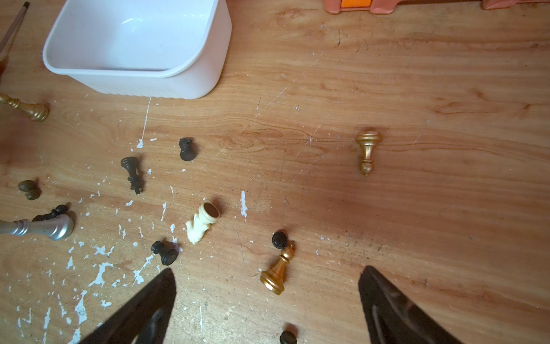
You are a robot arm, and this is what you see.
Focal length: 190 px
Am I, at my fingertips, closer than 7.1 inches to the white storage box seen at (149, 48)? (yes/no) no
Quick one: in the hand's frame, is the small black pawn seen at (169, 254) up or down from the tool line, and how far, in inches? 3 down
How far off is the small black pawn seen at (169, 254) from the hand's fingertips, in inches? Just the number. 7
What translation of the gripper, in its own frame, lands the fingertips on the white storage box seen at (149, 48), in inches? 8 left, then 4 up, then 12 forward
